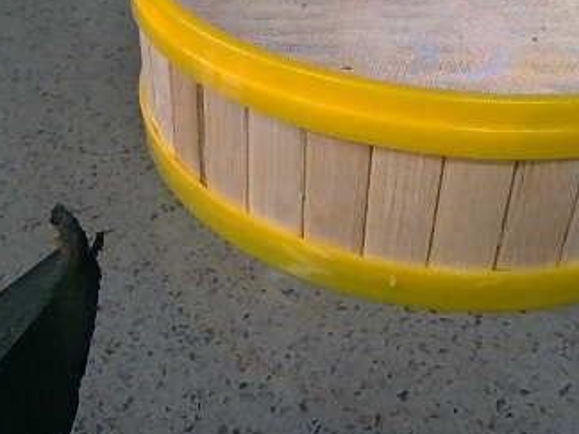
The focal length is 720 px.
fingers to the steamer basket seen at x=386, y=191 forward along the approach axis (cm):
7
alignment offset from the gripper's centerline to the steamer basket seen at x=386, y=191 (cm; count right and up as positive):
1, -4
